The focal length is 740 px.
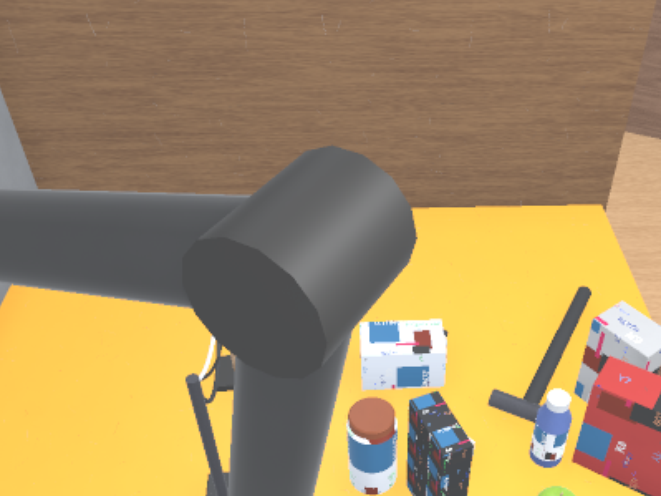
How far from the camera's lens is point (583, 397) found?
3.478 ft

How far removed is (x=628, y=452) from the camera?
0.905 metres

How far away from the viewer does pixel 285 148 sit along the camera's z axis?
1.408m

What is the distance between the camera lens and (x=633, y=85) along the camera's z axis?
1.308 metres

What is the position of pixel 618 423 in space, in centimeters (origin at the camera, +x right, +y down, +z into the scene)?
(36.2, 22.0, 89.0)

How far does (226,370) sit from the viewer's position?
113.4 centimetres

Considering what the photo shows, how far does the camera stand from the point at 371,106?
4.435 feet

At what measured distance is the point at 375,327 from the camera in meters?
1.105

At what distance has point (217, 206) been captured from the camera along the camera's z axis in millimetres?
245

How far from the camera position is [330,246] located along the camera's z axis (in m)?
0.213

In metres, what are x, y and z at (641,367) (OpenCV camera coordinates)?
(0.410, 0.156, 0.936)

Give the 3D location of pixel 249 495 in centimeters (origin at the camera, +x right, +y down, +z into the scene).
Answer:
(-3.5, 10.5, 31.4)
